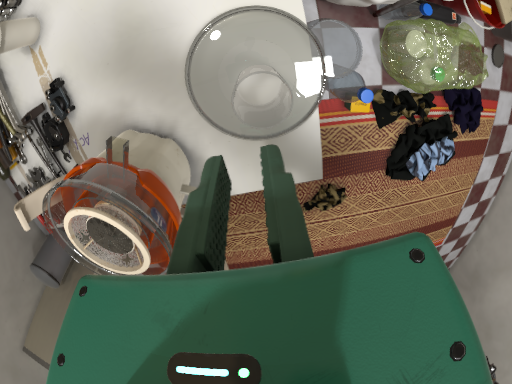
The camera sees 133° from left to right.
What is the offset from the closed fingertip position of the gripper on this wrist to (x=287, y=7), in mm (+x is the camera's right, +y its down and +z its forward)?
(50, -227, 81)

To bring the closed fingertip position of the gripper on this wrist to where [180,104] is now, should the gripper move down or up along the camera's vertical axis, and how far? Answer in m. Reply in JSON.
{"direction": "up", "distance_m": 0.111}

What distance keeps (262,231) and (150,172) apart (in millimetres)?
886

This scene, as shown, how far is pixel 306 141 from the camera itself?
0.36 meters

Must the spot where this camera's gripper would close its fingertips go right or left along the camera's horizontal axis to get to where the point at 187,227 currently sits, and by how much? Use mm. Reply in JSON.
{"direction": "left", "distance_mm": 20}

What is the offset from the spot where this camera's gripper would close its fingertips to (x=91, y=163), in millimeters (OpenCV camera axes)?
(-194, -10, 72)

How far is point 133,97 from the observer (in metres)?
0.30

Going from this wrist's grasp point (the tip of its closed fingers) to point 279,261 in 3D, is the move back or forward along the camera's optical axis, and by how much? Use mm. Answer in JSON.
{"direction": "back", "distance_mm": 68}

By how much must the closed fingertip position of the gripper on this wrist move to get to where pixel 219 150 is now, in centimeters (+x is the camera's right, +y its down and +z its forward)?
(-5.5, -4.5, 22.2)

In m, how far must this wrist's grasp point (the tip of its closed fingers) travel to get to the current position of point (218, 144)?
0.23

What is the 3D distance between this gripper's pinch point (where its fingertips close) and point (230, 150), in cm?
23.0

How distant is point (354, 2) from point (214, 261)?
0.64m

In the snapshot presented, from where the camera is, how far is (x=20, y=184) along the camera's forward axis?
15.04 inches

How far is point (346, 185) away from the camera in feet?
3.02

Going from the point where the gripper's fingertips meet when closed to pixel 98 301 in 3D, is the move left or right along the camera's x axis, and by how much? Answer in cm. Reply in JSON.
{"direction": "left", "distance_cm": 3.8}

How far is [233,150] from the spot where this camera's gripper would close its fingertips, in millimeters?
229

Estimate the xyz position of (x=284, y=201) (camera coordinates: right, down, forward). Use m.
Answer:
(0.011, 0.004, 0.083)

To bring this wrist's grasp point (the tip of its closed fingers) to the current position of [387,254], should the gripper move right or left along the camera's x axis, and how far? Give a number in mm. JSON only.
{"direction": "right", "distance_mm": 37}

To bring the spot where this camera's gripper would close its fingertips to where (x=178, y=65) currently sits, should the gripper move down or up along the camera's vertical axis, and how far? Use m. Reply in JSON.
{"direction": "up", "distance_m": 0.160}

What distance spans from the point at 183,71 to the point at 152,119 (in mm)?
97
